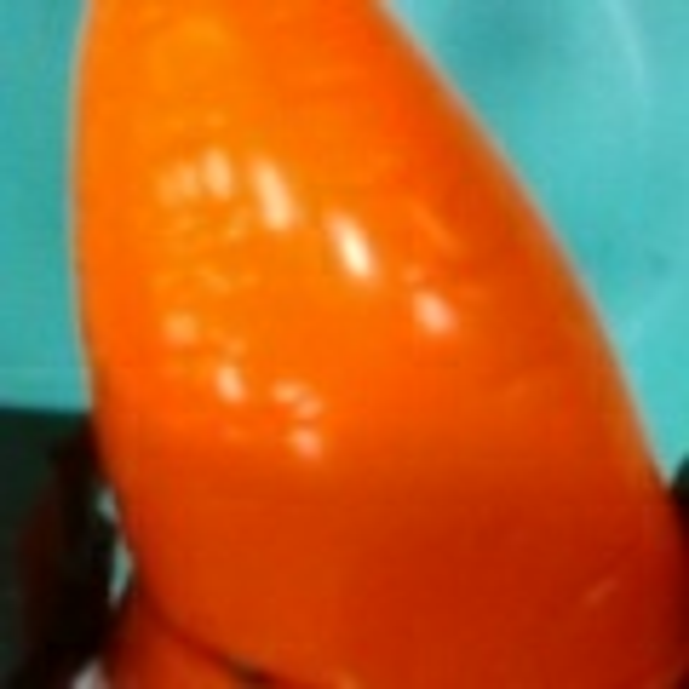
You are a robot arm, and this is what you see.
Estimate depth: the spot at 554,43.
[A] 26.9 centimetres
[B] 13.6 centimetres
B
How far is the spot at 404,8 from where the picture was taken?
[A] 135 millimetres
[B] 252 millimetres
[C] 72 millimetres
A
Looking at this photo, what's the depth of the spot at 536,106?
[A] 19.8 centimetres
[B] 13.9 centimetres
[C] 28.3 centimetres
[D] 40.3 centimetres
B
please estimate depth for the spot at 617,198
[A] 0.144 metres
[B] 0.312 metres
A
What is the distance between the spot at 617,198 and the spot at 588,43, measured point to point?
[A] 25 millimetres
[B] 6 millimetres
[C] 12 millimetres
A
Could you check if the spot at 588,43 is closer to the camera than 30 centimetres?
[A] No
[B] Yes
B
